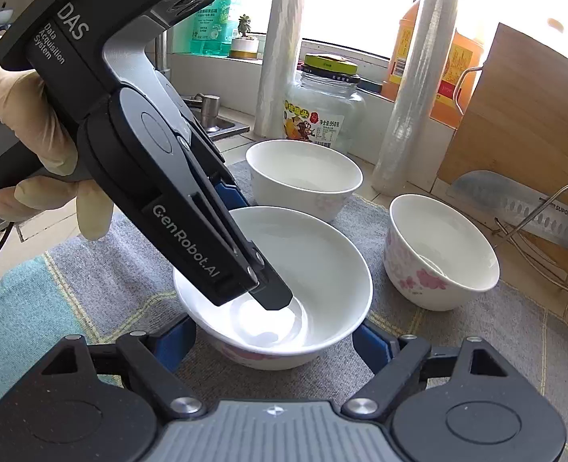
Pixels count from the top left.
Prompt: Looking at this photo, is pixel x=200, y=38 farther from the camera than pixel x=466, y=250? Return a boolean.
Response: true

Prompt: How far would I have to move to get from pixel x=35, y=218 to pixel x=200, y=38 in a straight line?
Response: roughly 57 cm

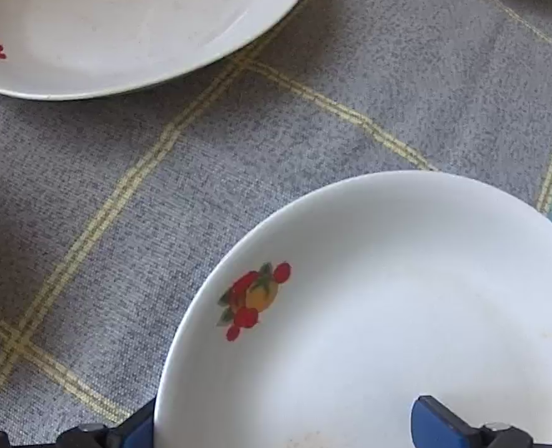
Prompt: Looking at this photo, is pixel x=513, y=132 farther from the camera than pixel x=1, y=279? Return a boolean.
Response: true

Prompt: How far would I have to move to get from pixel x=334, y=10 to pixel x=263, y=401 in a straight line?
Response: roughly 19 cm

